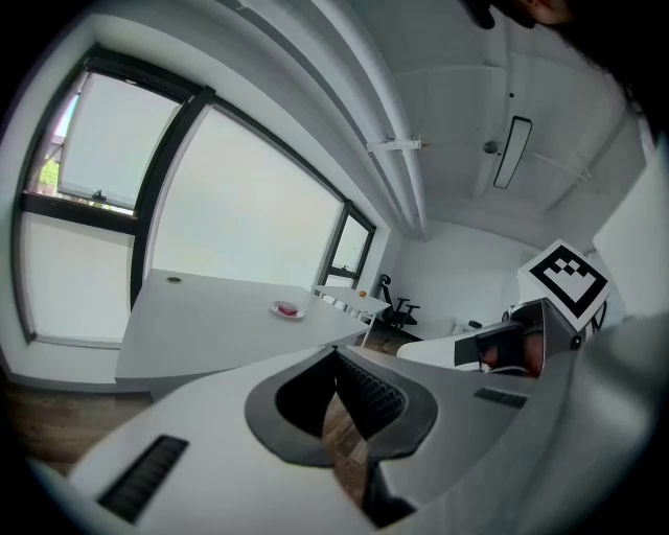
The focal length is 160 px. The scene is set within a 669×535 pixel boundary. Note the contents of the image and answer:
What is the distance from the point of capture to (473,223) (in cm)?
235.0

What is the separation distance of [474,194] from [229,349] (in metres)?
3.868

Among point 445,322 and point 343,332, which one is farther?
point 445,322

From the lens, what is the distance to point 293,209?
1282mm

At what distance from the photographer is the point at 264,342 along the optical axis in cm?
36.5

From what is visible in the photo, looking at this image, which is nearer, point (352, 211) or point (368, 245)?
point (352, 211)

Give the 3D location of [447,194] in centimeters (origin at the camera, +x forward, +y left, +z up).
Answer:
(262.3, -228.8, 146.2)

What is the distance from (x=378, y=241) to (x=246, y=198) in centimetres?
189.8

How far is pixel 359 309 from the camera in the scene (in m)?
1.084

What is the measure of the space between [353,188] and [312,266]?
0.900m

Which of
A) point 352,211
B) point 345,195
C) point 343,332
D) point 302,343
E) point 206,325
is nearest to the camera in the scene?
point 206,325

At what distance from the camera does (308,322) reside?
1.920ft

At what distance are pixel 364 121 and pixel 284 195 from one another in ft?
2.604

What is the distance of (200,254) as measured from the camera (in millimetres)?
819

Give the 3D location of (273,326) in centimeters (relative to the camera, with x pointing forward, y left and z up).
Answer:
(46.1, 19.3, -18.8)

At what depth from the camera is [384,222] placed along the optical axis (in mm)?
2045

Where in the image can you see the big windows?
(241, 200)

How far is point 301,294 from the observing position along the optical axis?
92.2 cm
